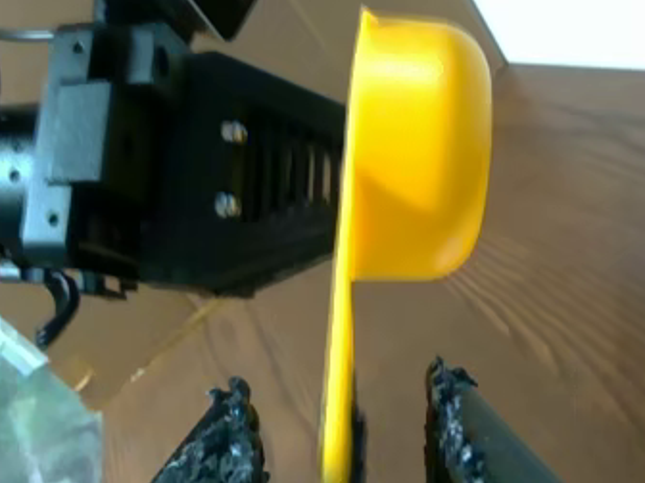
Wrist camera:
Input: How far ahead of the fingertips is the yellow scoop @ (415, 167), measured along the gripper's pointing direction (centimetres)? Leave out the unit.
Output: 4.6
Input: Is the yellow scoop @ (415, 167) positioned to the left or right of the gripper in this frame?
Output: right
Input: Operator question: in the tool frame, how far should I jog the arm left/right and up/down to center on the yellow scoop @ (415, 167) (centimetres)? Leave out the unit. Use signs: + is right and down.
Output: 1.9, -2.7
